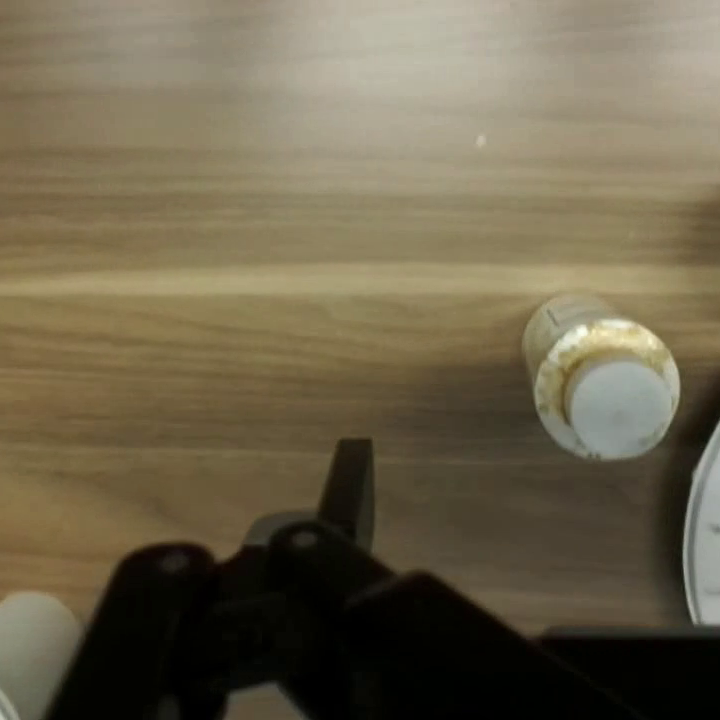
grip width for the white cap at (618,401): 2.8 centimetres
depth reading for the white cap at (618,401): 19.1 centimetres
